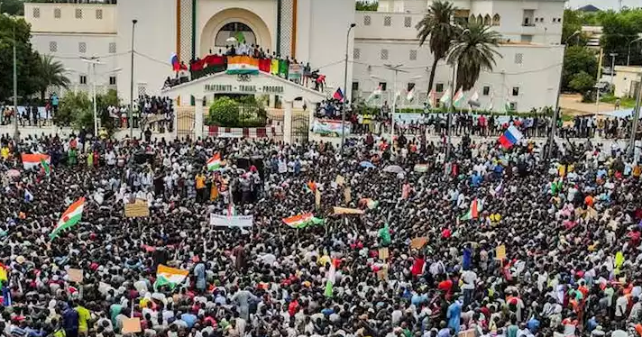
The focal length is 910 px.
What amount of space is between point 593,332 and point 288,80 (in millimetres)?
28023

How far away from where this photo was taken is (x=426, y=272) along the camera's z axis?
18.4m

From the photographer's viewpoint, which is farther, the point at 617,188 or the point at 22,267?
the point at 617,188

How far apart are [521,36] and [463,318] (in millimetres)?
47035

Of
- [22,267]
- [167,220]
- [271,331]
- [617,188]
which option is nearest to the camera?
[271,331]

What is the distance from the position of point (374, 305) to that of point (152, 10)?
38.5 m

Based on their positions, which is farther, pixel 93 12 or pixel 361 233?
pixel 93 12

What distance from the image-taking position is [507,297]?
1654 centimetres

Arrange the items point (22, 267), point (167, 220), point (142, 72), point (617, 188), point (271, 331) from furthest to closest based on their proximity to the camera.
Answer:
point (142, 72)
point (617, 188)
point (167, 220)
point (22, 267)
point (271, 331)

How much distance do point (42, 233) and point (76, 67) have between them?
34.8m

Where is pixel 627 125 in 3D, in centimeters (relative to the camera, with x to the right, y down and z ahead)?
(1332, -184, 4150)

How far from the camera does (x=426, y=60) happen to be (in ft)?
183

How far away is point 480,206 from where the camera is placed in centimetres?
2457

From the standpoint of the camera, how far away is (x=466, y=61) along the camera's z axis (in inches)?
1913

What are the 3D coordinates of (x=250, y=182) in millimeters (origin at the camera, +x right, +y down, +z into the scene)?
(-2079, 408, 26666)

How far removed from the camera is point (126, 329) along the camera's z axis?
13108 millimetres

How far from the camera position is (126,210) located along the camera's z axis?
20885 mm

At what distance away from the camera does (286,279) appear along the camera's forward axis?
54.9ft

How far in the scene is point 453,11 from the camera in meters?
51.5

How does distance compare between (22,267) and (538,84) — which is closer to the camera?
(22,267)

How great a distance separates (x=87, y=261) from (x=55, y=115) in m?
27.2

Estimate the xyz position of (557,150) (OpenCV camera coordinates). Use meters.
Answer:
(8.63, -0.62, 34.51)

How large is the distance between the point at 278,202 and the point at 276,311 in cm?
1005
